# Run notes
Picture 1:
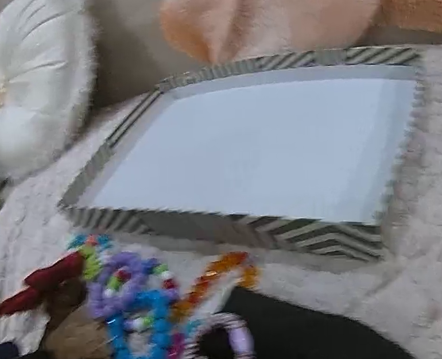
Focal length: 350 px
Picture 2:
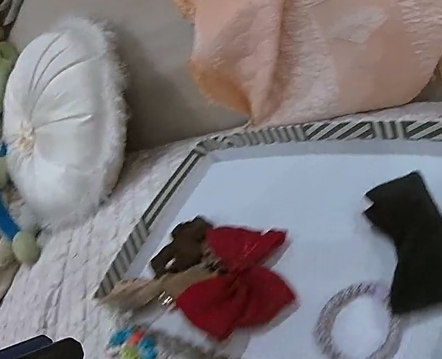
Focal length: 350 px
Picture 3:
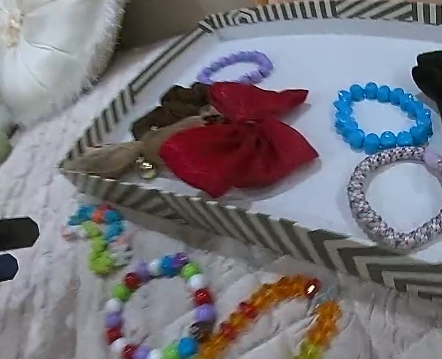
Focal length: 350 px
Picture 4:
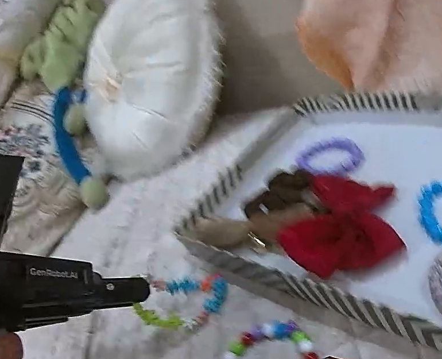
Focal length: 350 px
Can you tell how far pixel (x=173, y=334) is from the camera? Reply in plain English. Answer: Pixel (x=173, y=334) is at a depth of 27.8 cm.
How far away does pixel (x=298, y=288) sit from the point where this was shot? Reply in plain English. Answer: Relative to the camera, pixel (x=298, y=288) sits at a depth of 21.4 cm.
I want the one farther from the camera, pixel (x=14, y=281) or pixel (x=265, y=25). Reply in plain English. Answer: Checking pixel (x=14, y=281) against pixel (x=265, y=25), the farther from the camera turns out to be pixel (x=265, y=25).
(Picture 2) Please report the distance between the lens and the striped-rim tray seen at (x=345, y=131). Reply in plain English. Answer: The camera sees the striped-rim tray seen at (x=345, y=131) at a depth of 31.8 cm.
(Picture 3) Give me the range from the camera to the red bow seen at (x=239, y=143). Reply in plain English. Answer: The estimated depth of the red bow seen at (x=239, y=143) from the camera is 20.0 cm.
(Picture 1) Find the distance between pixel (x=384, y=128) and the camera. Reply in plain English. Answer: The camera sees pixel (x=384, y=128) at a depth of 26.7 cm.
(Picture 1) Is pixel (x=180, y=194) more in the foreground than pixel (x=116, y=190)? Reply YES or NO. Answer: YES
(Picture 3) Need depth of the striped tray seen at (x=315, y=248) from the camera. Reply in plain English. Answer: The distance between the lens and the striped tray seen at (x=315, y=248) is 13.6 cm.
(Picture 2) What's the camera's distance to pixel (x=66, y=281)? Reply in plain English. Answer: From the lens, pixel (x=66, y=281) is about 48.2 cm away.
